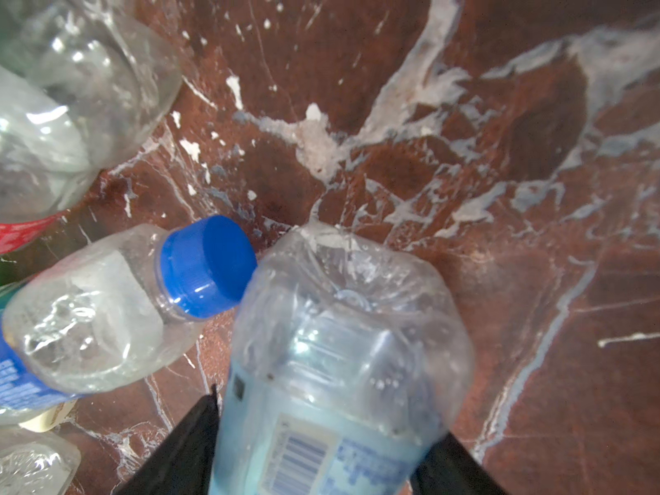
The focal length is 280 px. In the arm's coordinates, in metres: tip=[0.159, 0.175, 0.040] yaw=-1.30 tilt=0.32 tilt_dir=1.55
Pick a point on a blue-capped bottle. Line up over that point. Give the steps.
Blue-capped bottle: pixel (92, 321)
Going straight down, the gripper lands at: (303, 409)
Gap right in the picture ≈ -0.066 m
Gap up in the picture ≈ 0.030 m
Picture right, in the arm's axes = (cos(yaw), sin(yaw)) = (cos(-1.30), sin(-1.30)) = (0.267, -0.964)
Picture up, in the arm's axes = (-sin(yaw), cos(yaw)) = (0.964, 0.267)
Move = gap right × picture right + gap up × picture up = -0.066 × (0.267, -0.964) + 0.030 × (0.964, 0.267) = (0.011, 0.072) m
Target = tip + move = (0.159, 0.175) + (0.011, 0.072) = (0.170, 0.247) m
Length of the move = √(0.011² + 0.072²) = 0.073 m
Lined up already (within 0.02 m)? 0.073 ≥ 0.02, so no
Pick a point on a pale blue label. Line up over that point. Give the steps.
Pale blue label: pixel (319, 450)
Going straight down, the gripper lands at: (303, 409)
Gap right in the picture ≈ 0.011 m
Gap up in the picture ≈ 0.016 m (measured in the arm's xy plane; from this camera angle, the point appears below the landing spot)
Picture right, in the arm's axes = (cos(yaw), sin(yaw)) = (cos(-1.30), sin(-1.30)) = (0.267, -0.964)
Picture up, in the arm's axes = (-sin(yaw), cos(yaw)) = (0.964, 0.267)
Move = gap right × picture right + gap up × picture up = 0.011 × (0.267, -0.964) + 0.016 × (0.964, 0.267) = (0.018, -0.006) m
Target = tip + move = (0.159, 0.175) + (0.018, -0.006) = (0.177, 0.169) m
Length of the move = √(0.018² + (-0.006)²) = 0.019 m
Lined up already (within 0.02 m)? 0.019 < 0.02, so yes
